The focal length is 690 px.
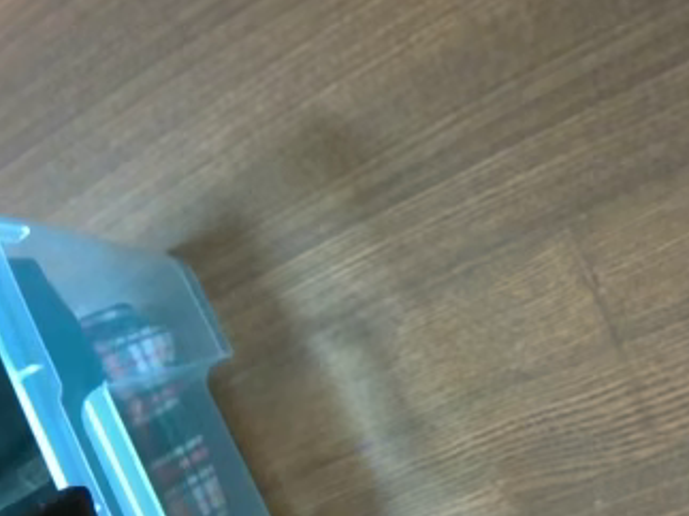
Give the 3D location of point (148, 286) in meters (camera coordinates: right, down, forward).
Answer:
(-0.094, 0.014, 0.356)

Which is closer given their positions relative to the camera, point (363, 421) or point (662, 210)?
point (662, 210)

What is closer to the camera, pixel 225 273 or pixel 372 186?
pixel 372 186

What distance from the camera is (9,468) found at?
0.283 m

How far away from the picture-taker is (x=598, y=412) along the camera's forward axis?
11.24 inches

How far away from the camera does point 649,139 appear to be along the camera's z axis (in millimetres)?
281

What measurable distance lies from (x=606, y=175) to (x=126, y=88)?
263 mm

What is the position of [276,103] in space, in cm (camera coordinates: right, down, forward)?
(-3.3, -7.8, 36.0)

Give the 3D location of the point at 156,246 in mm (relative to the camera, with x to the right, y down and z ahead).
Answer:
(-98, -6, 388)

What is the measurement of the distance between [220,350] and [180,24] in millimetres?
175

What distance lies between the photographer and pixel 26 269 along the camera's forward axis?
269 millimetres

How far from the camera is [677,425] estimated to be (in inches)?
10.69

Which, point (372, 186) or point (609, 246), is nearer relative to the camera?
point (609, 246)

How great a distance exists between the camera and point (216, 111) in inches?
14.77

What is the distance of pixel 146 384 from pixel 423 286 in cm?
13.3

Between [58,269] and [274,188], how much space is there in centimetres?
10.6

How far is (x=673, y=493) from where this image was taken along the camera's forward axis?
27.1 centimetres

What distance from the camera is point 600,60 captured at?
29.1 centimetres

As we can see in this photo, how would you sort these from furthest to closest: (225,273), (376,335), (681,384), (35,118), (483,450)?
1. (35,118)
2. (225,273)
3. (376,335)
4. (483,450)
5. (681,384)

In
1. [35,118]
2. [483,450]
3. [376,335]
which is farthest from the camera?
[35,118]

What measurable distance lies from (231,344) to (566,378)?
0.170 meters

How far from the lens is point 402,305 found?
326 millimetres

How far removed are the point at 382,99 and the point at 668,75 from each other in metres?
0.131
